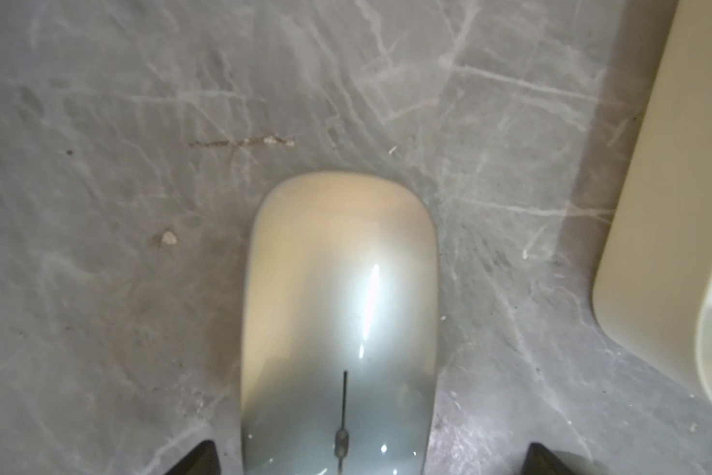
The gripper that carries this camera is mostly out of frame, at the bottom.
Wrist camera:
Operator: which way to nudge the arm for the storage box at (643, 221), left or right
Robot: Right.
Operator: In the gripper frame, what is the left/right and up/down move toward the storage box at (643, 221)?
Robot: 0.09 meters right and 0.06 meters up.
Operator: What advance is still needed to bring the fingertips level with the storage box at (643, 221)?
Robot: 0.04 meters.
